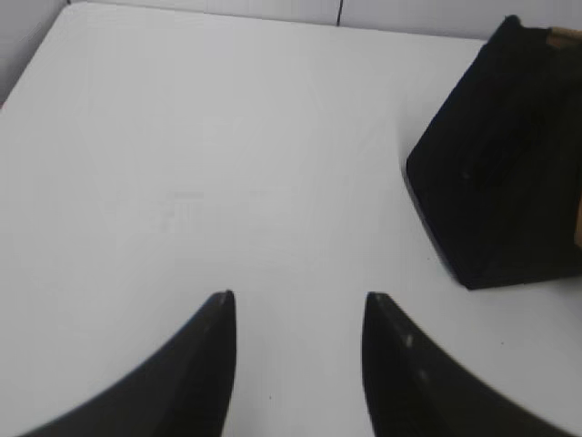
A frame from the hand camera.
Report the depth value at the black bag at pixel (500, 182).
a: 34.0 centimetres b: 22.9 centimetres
a: 34.0 centimetres
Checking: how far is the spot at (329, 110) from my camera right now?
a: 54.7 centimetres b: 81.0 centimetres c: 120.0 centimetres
a: 54.7 centimetres
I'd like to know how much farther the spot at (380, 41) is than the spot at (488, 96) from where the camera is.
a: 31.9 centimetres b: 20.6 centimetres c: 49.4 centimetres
a: 31.9 centimetres
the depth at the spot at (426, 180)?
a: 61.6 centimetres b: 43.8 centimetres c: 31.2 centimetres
b: 43.8 centimetres
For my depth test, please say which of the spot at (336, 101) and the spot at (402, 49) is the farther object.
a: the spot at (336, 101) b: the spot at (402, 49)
b: the spot at (402, 49)
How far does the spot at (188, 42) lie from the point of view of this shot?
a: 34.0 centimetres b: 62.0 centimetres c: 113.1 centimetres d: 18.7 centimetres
b: 62.0 centimetres
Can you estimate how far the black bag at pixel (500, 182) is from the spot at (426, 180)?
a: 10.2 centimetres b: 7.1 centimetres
a: 10.2 centimetres
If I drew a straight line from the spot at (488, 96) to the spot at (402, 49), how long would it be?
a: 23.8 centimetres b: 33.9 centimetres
b: 33.9 centimetres
